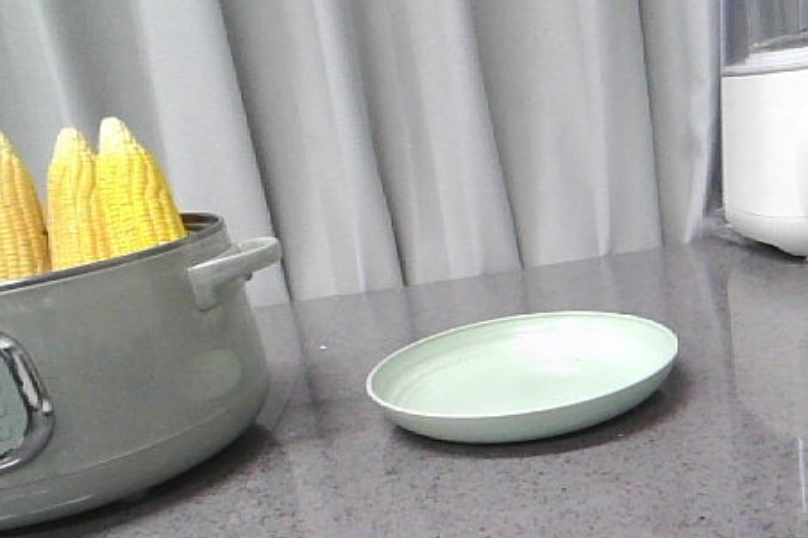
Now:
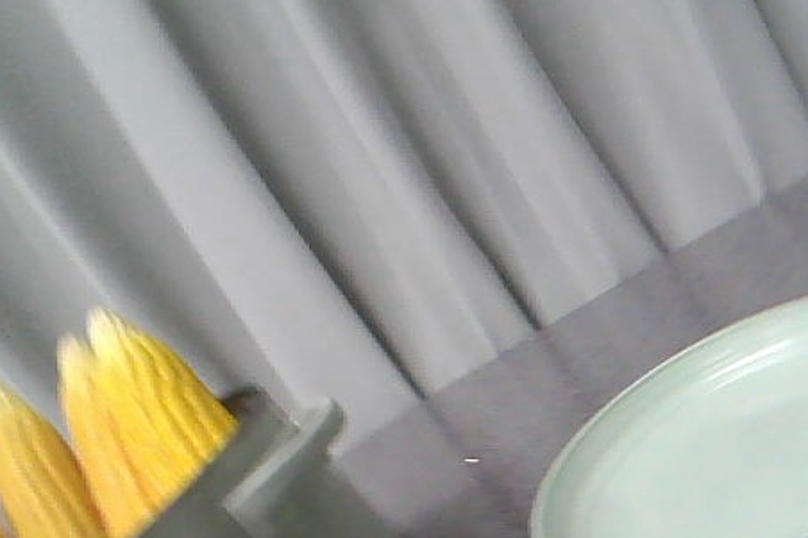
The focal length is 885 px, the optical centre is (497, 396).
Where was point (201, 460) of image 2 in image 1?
[157, 243]
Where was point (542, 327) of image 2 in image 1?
[409, 284]
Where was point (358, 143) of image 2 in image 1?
[326, 82]
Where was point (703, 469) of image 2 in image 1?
[485, 386]
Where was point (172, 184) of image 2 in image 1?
[161, 45]
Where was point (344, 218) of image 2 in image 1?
[290, 134]
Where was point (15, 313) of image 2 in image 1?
out of view
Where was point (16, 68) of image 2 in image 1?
out of view
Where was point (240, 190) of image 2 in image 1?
[216, 74]
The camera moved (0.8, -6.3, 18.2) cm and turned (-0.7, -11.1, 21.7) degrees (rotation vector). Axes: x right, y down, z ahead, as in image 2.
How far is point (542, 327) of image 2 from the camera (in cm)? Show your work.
Same point in image 1: (409, 284)
Lens distortion: small
With the camera's turn undone = (409, 284) rotated by (0.7, 11.1, -21.7) degrees = (540, 282)
Parallax in y = 282 - 327 = -45 px
Pixels from centre = 282 - 396 = -114 px
Depth = (focal length * move down - pixels from centre * move ahead) / parallax = (885 * (-6.3) - (-114) * 18.2) / (-45) = (-5575.5 - (-2074.8)) / (-45) = -3500.7 / (-45) = 77.8 cm
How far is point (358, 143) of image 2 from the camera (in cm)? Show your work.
Same point in image 1: (326, 82)
Lens distortion: small
With the camera's turn undone = (326, 82) rotated by (0.7, 11.1, -21.7) degrees = (393, 131)
Parallax in x = 393 - 358 = 35 px
Pixels from centre = 393 - 497 = -104 px
Depth = (focal length * move right - pixels from centre * move ahead) / parallax = (885 * 0.8 - (-104) * 18.2) / 35 = (708 - (-1892.8)) / 35 = 2600.8 / 35 = 74.3 cm
